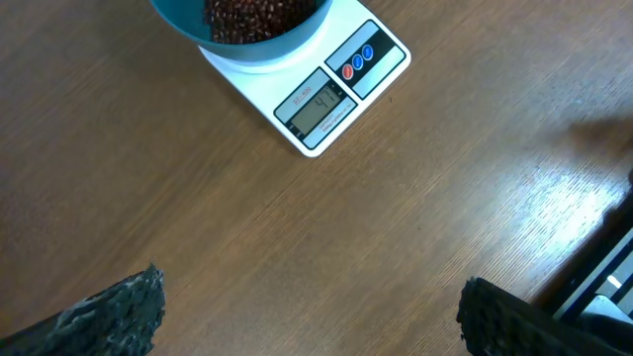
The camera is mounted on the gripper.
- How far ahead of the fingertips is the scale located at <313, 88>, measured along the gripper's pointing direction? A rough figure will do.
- Roughly 26 cm.
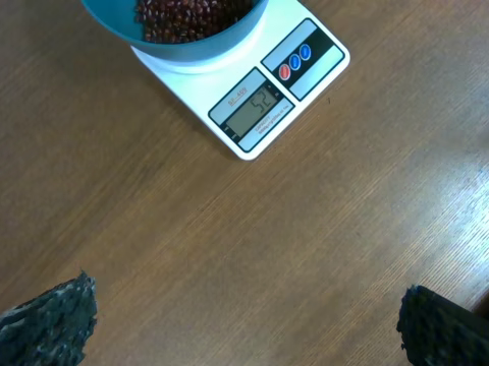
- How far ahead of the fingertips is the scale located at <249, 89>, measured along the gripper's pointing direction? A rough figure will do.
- Roughly 26 cm.
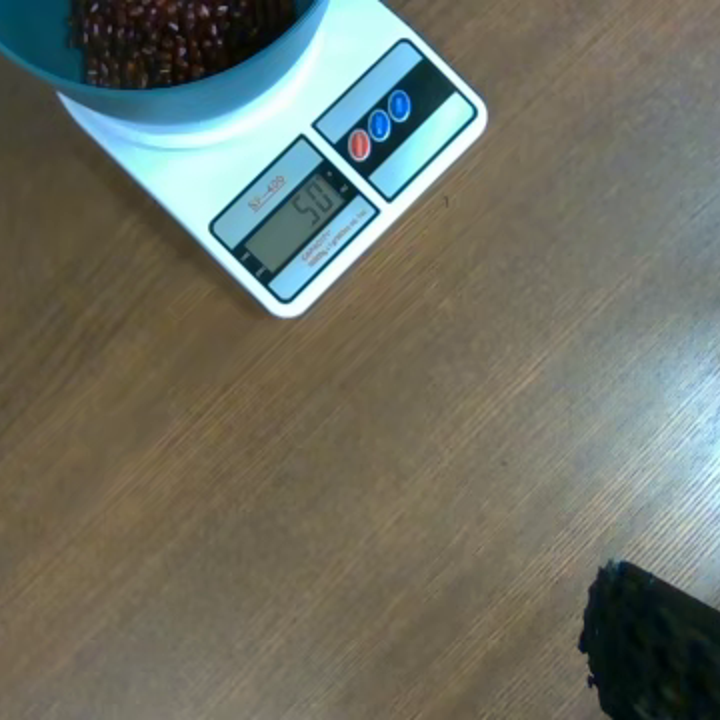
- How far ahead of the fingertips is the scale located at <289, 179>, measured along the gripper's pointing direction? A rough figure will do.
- Roughly 26 cm.
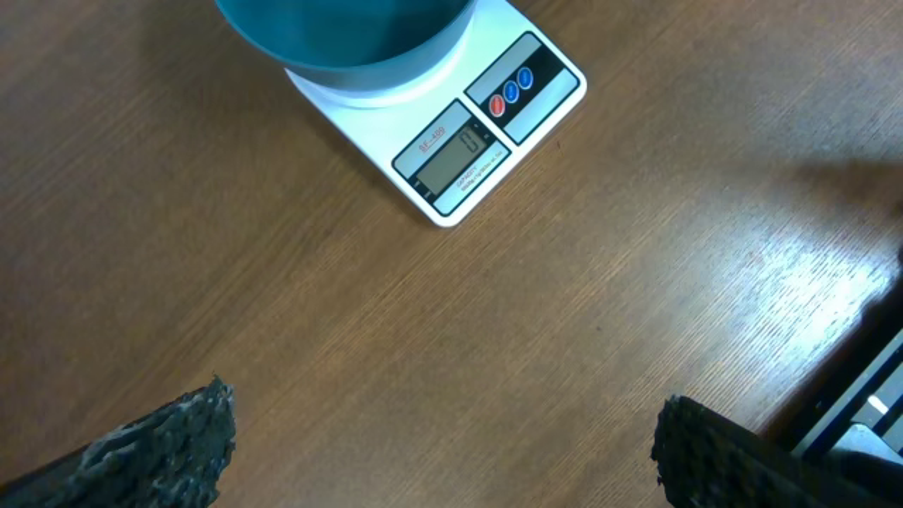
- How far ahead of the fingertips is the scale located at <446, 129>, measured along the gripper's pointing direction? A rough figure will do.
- Roughly 26 cm.
